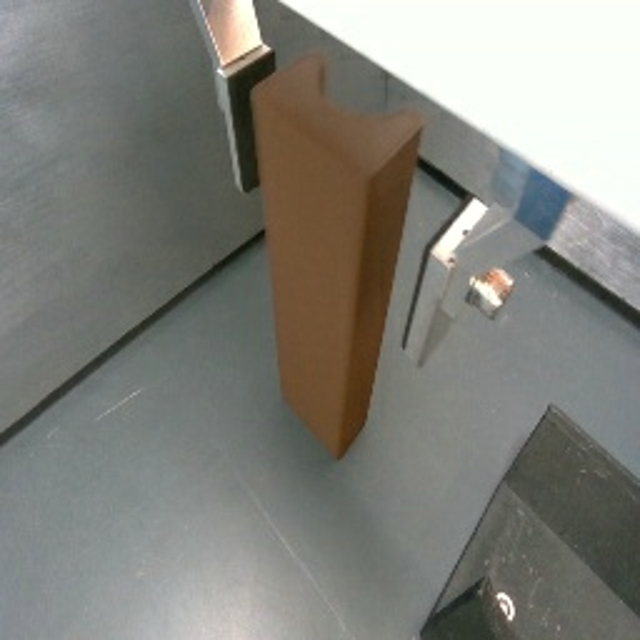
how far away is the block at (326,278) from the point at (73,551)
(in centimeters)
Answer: About 17.0 cm
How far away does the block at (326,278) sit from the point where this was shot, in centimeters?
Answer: About 14.2 cm
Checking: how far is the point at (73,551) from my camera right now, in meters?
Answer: About 0.197 m
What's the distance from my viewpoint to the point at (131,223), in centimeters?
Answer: About 24.9 cm
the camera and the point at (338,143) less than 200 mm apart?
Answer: Yep
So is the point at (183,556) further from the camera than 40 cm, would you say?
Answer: Nope
